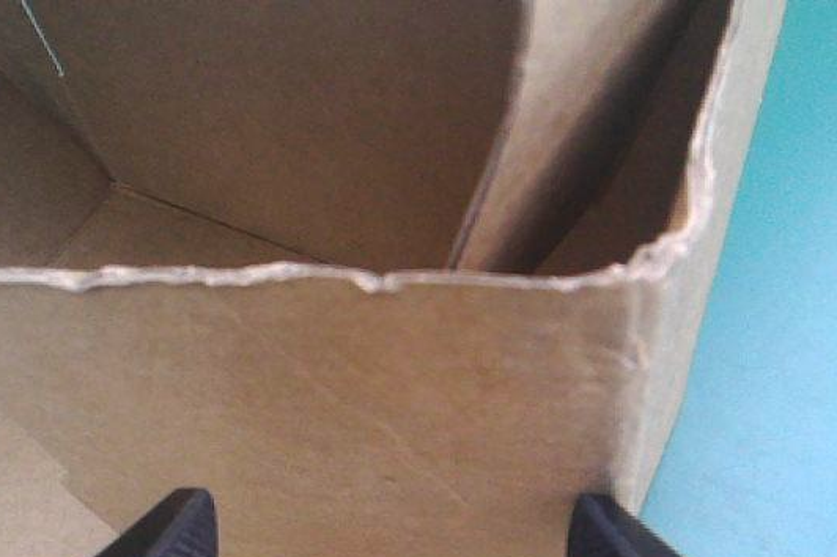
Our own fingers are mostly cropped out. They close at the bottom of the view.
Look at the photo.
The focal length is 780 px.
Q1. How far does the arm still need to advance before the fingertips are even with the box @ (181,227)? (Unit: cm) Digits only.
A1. 23.3

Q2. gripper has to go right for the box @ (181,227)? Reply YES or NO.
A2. NO

